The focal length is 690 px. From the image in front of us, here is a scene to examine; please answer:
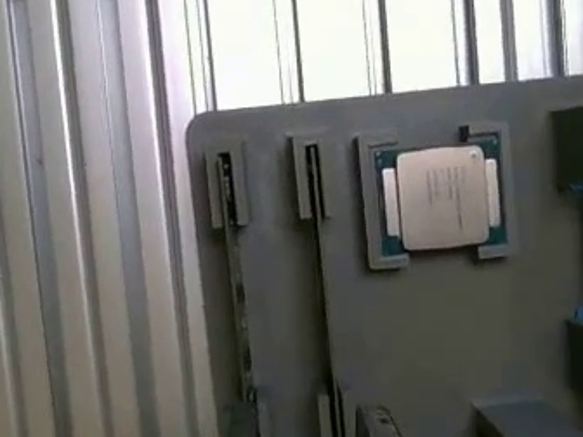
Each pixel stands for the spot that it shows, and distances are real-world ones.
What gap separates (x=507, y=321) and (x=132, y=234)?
0.174 metres

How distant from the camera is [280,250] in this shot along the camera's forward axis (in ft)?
0.999

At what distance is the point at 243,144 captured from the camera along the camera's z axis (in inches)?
11.27

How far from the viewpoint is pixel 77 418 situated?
1.015 feet

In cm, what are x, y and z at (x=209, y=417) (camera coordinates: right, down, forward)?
(-3.8, 9.2, 31.3)

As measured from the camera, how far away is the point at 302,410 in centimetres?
30.8

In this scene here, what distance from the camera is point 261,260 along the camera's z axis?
304mm

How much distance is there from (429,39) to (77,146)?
16.7 cm

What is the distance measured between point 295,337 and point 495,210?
4.03 inches

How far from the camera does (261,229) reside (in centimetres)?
30.4

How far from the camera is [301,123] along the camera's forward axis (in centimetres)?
30.3

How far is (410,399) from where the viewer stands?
1.019ft

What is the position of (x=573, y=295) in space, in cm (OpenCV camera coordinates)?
(12.6, 3.5, 31.3)

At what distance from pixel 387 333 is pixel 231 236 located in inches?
3.33

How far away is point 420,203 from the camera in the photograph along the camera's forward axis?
293 mm

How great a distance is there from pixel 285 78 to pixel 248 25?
2.9cm

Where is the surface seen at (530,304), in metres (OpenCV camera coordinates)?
(0.107, 0.039, 0.312)
